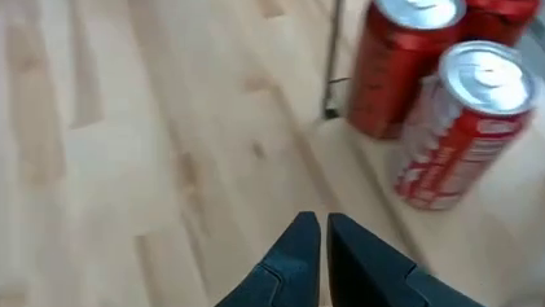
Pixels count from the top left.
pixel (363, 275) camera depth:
7.1 cm
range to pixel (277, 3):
51.0 cm
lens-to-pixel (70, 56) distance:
46.4 cm
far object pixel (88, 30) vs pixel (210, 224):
pixel (88, 30)
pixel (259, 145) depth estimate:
40.6 cm
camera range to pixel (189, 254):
35.2 cm
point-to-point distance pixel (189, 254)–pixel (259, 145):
12.0 cm
